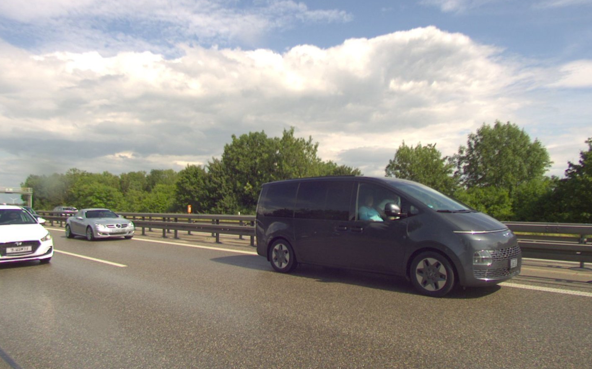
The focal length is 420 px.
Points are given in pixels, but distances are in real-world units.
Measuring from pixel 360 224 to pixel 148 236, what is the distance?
14679 mm

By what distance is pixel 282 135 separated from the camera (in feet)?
164

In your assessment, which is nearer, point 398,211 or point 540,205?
point 398,211

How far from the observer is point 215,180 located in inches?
2156

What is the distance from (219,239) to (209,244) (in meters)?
2.94

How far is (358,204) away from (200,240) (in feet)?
32.9

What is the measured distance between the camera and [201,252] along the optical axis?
12.5 meters

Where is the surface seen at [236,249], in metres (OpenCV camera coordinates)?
(-1.93, 2.03, 13.32)

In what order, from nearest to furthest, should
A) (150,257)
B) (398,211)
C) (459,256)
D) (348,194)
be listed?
1. (459,256)
2. (398,211)
3. (348,194)
4. (150,257)

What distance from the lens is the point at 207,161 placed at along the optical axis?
60.2 metres

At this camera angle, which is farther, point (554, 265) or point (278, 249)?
point (554, 265)

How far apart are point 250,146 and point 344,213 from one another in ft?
167

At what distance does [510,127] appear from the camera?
36.5 meters

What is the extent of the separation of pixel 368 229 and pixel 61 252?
10222 mm

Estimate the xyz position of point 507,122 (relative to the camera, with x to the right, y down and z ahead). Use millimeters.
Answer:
(18267, -5231, 37203)

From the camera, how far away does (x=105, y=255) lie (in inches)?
466

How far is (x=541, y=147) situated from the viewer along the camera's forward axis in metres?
35.8

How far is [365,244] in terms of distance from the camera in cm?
719

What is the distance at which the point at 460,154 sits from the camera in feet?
132

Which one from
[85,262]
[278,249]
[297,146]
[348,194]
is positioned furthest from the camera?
[297,146]

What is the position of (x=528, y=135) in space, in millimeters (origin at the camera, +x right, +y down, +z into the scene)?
(19942, -4076, 37083)

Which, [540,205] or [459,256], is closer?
[459,256]

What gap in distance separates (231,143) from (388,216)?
56.6 metres
